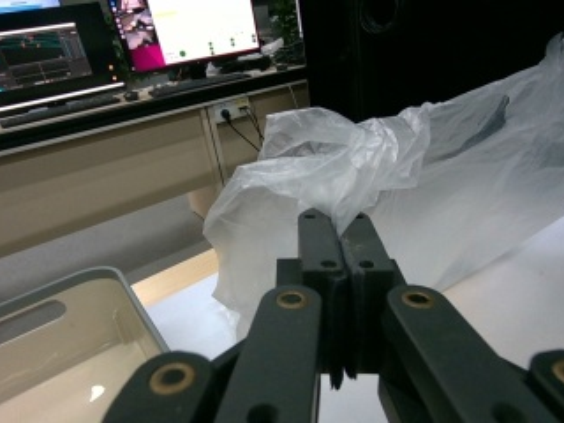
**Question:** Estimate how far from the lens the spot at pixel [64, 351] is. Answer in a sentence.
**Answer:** The camera is 14.8 inches from the spot at pixel [64, 351].

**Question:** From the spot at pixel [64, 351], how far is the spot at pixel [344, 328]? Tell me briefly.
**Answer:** About 15.1 inches.

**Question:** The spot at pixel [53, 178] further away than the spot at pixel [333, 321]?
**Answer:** Yep.

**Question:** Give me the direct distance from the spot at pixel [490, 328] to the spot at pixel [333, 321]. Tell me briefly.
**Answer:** Straight line: 12.8 inches.

